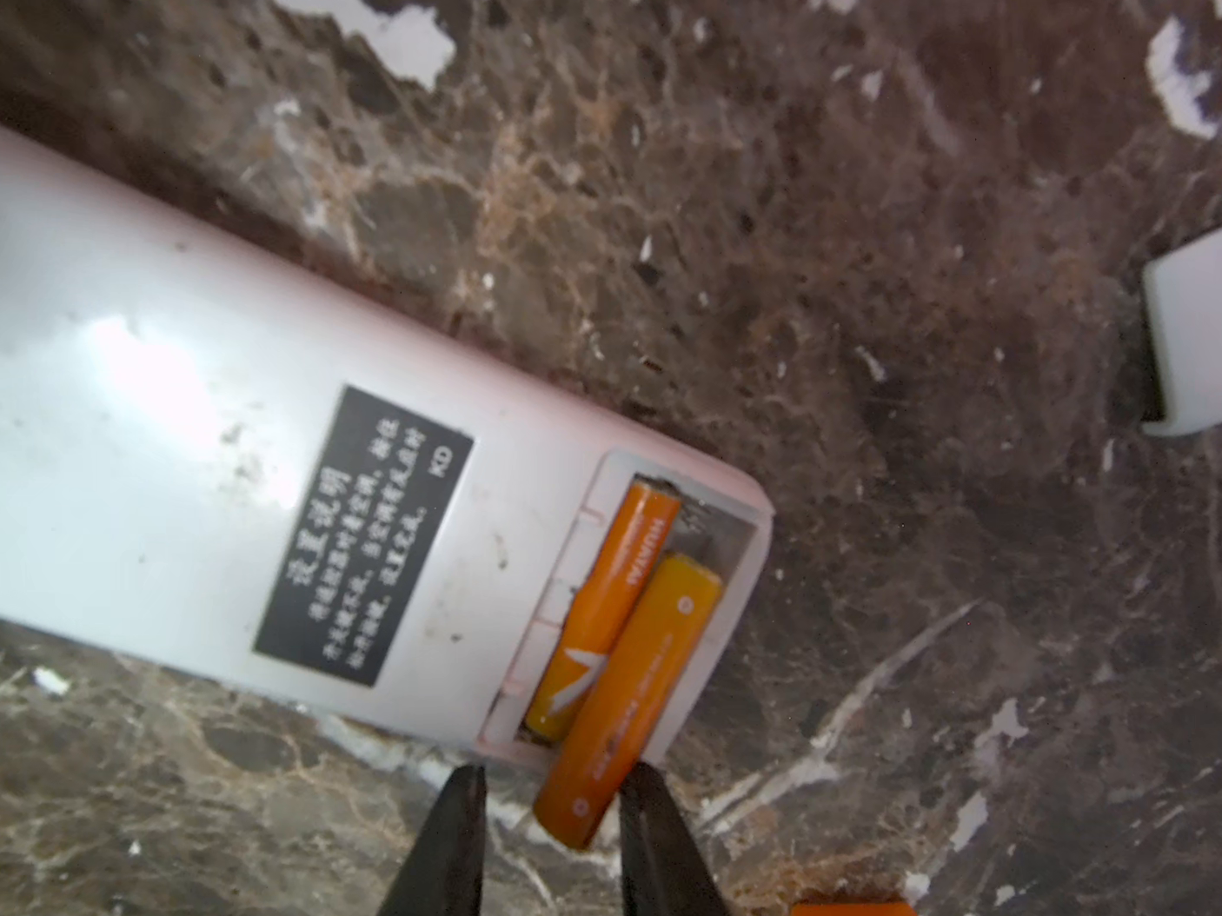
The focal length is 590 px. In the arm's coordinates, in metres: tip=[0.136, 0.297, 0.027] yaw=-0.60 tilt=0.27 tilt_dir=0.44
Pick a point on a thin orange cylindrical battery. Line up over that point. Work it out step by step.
Thin orange cylindrical battery: at (621, 710)
Where the gripper would land: (541, 800)
Gap right in the picture ≈ 0.011 m
Gap up in the picture ≈ 0.018 m
Picture right, in the arm's axes = (cos(yaw), sin(yaw)) = (cos(-0.60), sin(-0.60)) = (0.825, -0.565)
Picture up, in the arm's axes = (-sin(yaw), cos(yaw)) = (0.565, 0.825)
Move = gap right × picture right + gap up × picture up = 0.011 × (0.825, -0.565) + 0.018 × (0.565, 0.825) = (0.019, 0.009) m
New position = tip + move = (0.136, 0.297) + (0.019, 0.009) = (0.155, 0.306) m
Distance to move = √(0.019² + 0.009²) = 0.021 m
Lined up before the move (within 0.02 m)? 0.021 ≥ 0.02, so no
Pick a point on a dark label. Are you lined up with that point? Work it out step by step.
Dark label: at (390, 467)
Where the gripper would land: (541, 800)
Gap right in the picture ≈ -0.020 m
Gap up in the picture ≈ 0.053 m
Picture right, in the arm's axes = (cos(yaw), sin(yaw)) = (cos(-0.60), sin(-0.60)) = (0.825, -0.565)
Picture up, in the arm's axes = (-sin(yaw), cos(yaw)) = (0.565, 0.825)
Move = gap right × picture right + gap up × picture up = -0.020 × (0.825, -0.565) + 0.053 × (0.565, 0.825) = (0.013, 0.055) m
New position = tip + move = (0.136, 0.297) + (0.013, 0.055) = (0.149, 0.352) m
Distance to move = √(0.013² + 0.055²) = 0.057 m
Lined up (within 0.02 m)? 0.057 ≥ 0.02, so no
